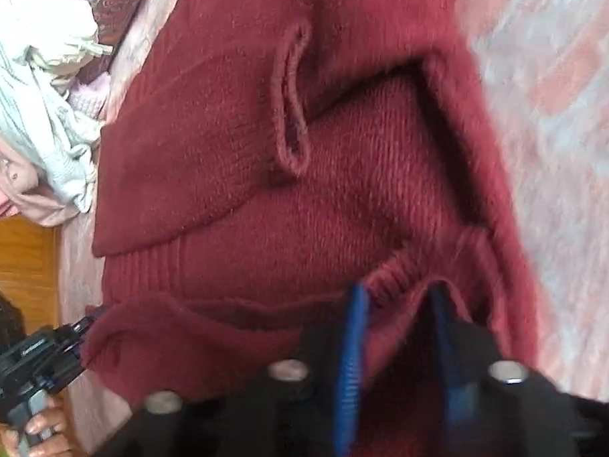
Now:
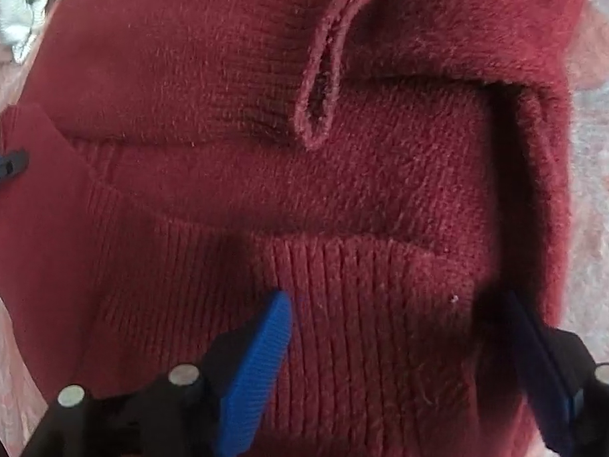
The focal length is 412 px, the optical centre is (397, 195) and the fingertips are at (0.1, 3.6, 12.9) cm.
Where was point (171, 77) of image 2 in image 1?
[199, 167]
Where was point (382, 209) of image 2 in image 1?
[359, 196]
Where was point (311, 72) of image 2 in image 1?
[279, 119]
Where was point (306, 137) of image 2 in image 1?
[293, 166]
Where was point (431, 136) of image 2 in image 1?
[378, 125]
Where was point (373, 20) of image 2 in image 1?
[314, 61]
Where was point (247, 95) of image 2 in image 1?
[251, 155]
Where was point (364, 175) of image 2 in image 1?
[342, 177]
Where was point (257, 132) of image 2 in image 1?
[268, 179]
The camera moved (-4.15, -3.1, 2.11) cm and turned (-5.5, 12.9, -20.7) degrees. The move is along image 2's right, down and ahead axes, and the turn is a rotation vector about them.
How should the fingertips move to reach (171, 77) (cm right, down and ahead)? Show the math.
Same point in image 1: (199, 167)
Lens distortion: too large to triangulate
Depth ≈ 18.8 cm
Right of the camera ≈ -12.0 cm
Down from the camera ≈ -6.3 cm
From the fingertips = (right, down, depth) − fingertips = (-12.0, -6.3, 18.8) − (0.1, 3.6, 12.9) = (-12.1, -9.9, 5.9) cm
Would closing now pinch that exact spot? no
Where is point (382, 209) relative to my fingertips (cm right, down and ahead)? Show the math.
Same point in image 1: (359, 196)
Lens distortion: small
Without the rotation = (359, 196) rotated by (5.5, -12.9, 20.7) degrees = (273, 125)
Disparity in x = 273 − 382 = -109 px
Pixels from centre = 273 − 397 = -124 px
Depth = (focal length × move right − pixels from centre × move ahead) / disparity = (412 × (-4.15) − (-124) × 2.11) / (-109) = (-1709.8 − (-261.64)) / (-109) = -1448.16 / (-109) = 13.3 cm
Right of the camera = (x − centre x) × depth / focal length = (382 − 397) × 13.3 / 412 = -0.5 cm
Down from the camera = (y − centre y) × depth / focal length = (209 − 195) × 13.3 / 412 = 0.5 cm
From the fingertips = (right, down, depth) − fingertips = (-0.5, 0.5, 13.3) − (0.1, 3.6, 12.9) = (-0.6, -3.1, 0.4) cm
Would closing now pinch that exact spot? no
